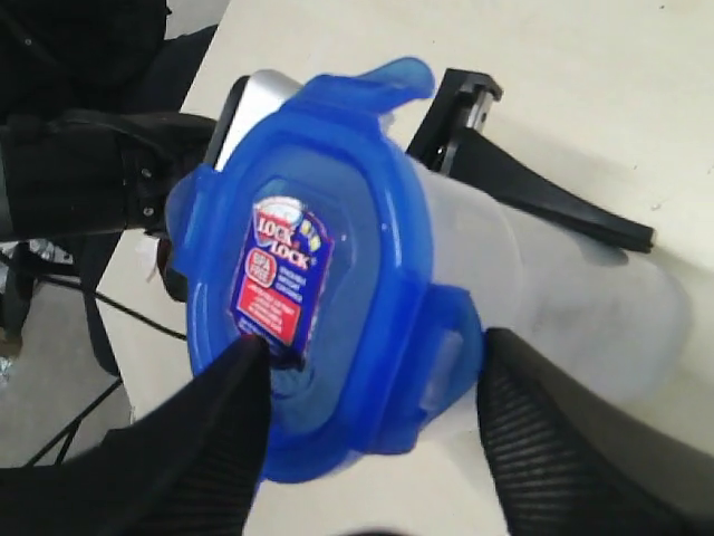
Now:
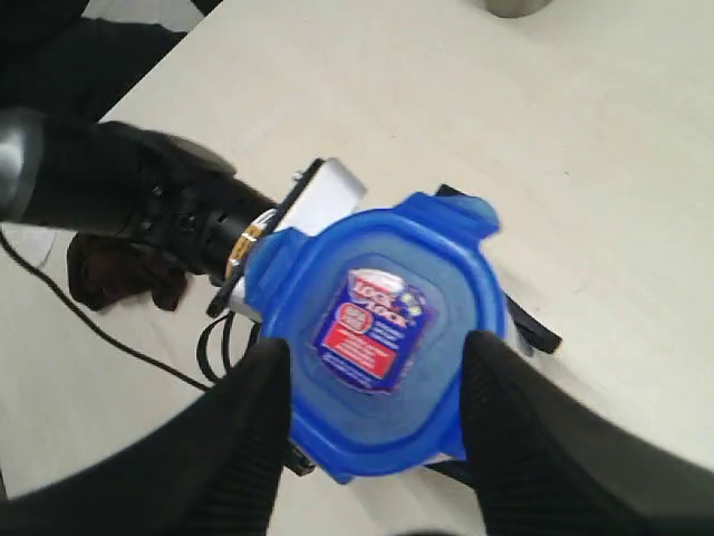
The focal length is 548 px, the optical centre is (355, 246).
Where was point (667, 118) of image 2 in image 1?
out of view
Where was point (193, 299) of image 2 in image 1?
hidden
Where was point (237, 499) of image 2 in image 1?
on the gripper
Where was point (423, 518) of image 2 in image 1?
hidden
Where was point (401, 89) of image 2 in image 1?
out of view
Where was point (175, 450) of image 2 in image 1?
on the gripper
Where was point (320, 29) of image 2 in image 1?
out of view
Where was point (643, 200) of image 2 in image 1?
out of view
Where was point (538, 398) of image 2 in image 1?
on the gripper
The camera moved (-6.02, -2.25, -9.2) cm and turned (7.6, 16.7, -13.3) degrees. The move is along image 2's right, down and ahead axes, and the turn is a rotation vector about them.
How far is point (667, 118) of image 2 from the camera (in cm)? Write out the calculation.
Match in image 1: out of view, so can't triangulate
Estimated depth ≈ 36.9 cm
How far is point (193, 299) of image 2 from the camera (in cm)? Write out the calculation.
Match in image 1: hidden, so can't triangulate
Estimated depth ≈ 47.2 cm
